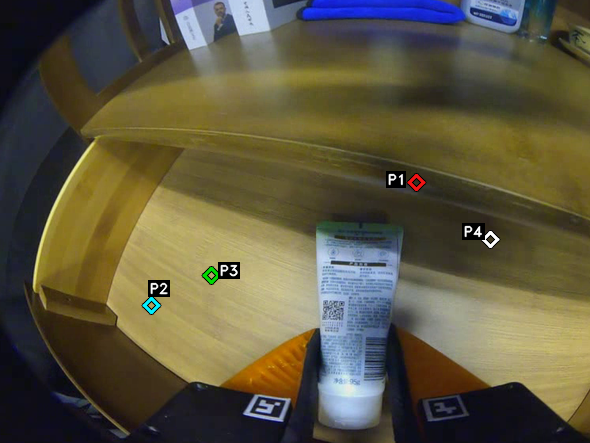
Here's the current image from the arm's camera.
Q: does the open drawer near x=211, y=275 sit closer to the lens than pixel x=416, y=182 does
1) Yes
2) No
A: 2
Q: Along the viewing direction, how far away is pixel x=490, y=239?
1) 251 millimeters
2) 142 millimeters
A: 2
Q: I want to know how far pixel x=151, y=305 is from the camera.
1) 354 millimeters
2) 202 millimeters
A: 2
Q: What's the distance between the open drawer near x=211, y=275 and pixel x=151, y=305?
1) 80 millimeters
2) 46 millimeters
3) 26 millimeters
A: 1
